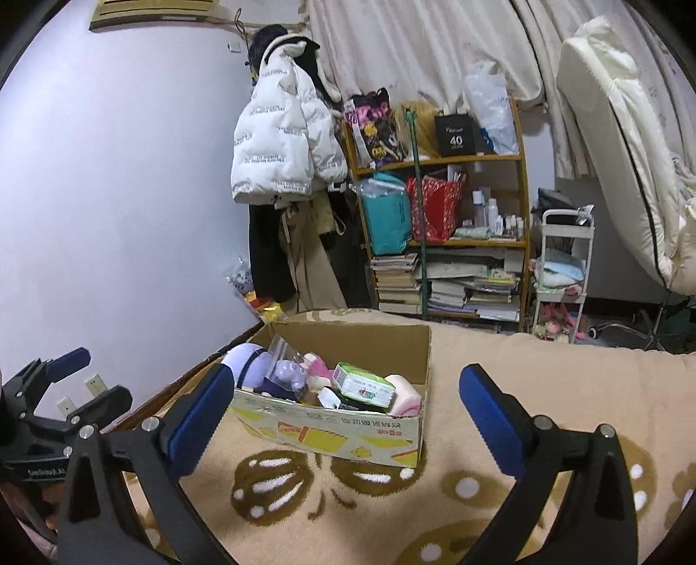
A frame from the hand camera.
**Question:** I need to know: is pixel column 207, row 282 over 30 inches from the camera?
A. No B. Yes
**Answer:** B. Yes

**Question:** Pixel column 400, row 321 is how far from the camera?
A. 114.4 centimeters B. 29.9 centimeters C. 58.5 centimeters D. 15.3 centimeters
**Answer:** C. 58.5 centimeters

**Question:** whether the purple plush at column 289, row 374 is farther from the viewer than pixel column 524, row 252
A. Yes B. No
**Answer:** B. No

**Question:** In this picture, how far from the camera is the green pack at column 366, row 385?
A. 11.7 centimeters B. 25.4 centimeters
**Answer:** B. 25.4 centimeters

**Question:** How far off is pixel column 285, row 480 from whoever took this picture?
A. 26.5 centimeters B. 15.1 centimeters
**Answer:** A. 26.5 centimeters

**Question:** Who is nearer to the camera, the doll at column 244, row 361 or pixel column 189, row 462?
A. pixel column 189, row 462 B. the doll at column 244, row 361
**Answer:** A. pixel column 189, row 462

